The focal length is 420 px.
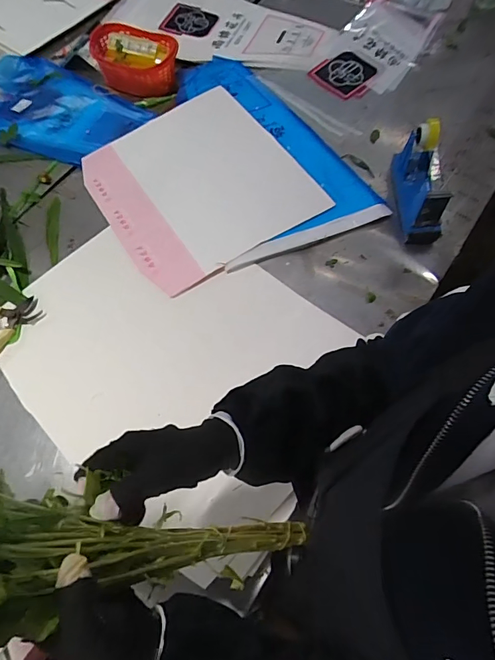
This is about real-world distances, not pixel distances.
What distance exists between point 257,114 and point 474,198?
0.527 meters

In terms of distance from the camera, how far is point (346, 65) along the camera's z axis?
3.537ft

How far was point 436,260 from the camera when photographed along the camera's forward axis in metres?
0.829

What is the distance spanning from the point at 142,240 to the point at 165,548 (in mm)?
623

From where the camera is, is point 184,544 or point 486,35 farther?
point 486,35

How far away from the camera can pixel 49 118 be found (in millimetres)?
1028

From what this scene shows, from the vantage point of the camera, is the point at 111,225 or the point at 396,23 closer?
the point at 111,225

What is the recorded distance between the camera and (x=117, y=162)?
0.956 meters

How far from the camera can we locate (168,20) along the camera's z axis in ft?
3.987

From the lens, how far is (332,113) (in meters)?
1.012

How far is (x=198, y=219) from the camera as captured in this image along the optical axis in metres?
1.006

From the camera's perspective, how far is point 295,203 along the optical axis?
1005mm

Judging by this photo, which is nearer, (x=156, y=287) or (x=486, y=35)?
(x=156, y=287)

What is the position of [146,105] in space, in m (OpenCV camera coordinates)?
(-0.253, -0.565, 1.051)

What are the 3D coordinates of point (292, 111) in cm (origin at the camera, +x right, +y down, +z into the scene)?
(10.7, -52.0, 99.4)

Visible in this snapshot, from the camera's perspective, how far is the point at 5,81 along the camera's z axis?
110.2cm

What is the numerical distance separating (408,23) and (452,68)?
0.585ft

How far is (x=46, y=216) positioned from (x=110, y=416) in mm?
469

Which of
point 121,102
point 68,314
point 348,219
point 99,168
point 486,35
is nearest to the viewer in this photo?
point 68,314

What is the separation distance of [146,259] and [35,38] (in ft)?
3.579

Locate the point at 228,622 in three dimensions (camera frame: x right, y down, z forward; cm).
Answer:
(-1.5, 23.2, 33.1)

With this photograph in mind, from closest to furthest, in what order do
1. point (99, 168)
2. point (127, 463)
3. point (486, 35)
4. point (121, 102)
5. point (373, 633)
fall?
point (373, 633), point (127, 463), point (99, 168), point (121, 102), point (486, 35)

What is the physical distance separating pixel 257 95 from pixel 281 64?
155 mm
